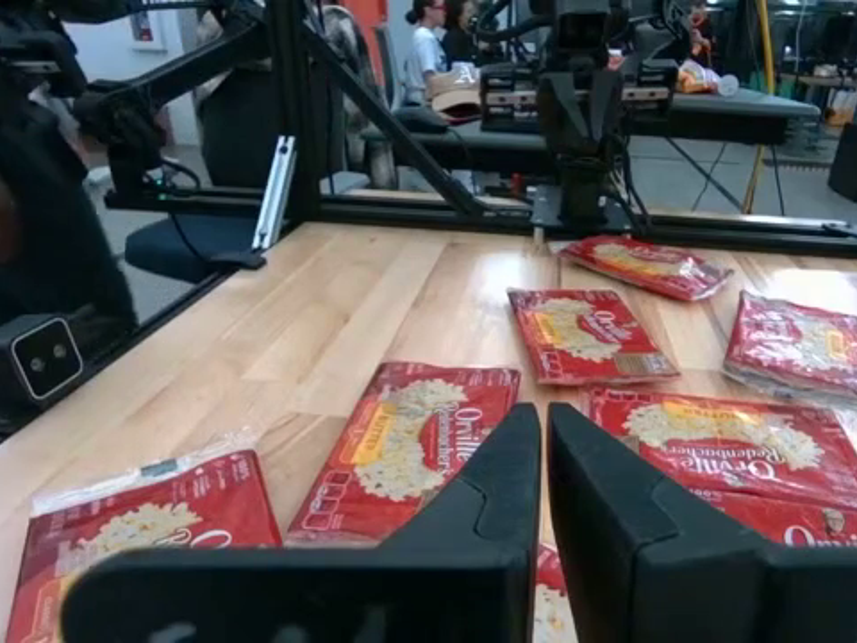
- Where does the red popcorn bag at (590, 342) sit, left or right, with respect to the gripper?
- Right.
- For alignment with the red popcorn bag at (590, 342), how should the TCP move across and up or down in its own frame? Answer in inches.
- Right by 2.6 inches, then down by 4.5 inches.
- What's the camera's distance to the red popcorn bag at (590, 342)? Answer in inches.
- 17.8 inches.
